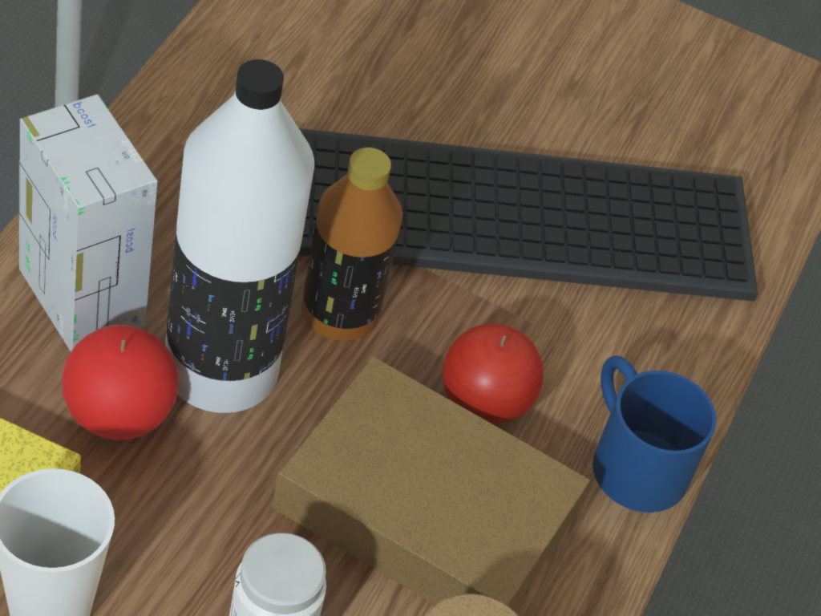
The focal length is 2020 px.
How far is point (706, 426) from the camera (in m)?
1.496
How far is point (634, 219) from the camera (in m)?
1.679
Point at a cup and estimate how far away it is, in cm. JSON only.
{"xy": [53, 537], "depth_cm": 137.2}
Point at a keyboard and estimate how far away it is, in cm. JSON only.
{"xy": [554, 216], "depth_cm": 166.6}
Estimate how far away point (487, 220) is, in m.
1.657
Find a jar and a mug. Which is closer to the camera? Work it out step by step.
Jar: pixel (280, 578), depth ≈ 131.4 cm
Mug: pixel (661, 424), depth ≈ 154.7 cm
Depths: 131.4 < 154.7
Closer to the camera: jar
